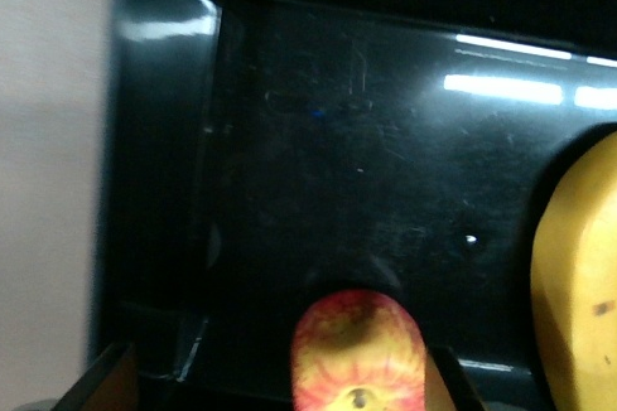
Seen from the wrist camera, if the banana were carried over to a box held by the gripper, which way would the banana move, left or right?
Answer:
left
A sideways reach starts at the banana and ends at the apple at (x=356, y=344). Which image direction is that, left or right?
Answer:
left
If this photo were turned upside down, which would then appear lower in it: the banana or the apple?
Answer:
the banana
